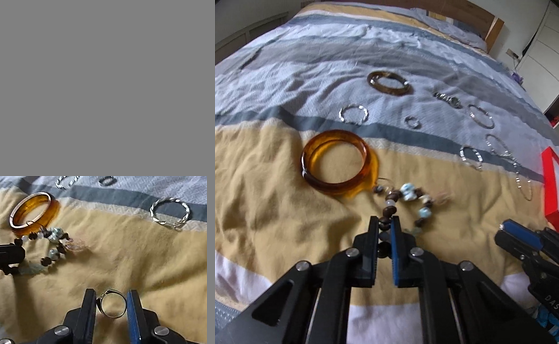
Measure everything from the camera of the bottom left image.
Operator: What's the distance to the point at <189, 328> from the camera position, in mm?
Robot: I'd say 111 mm.
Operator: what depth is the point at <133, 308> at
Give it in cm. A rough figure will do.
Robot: That's 10 cm.
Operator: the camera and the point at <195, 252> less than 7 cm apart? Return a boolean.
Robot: false
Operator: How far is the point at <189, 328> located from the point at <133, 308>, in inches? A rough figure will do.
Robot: About 2 in apart.
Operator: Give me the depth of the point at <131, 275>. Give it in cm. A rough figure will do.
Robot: Depth: 15 cm.
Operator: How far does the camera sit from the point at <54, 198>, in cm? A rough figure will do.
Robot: It's 25 cm away.
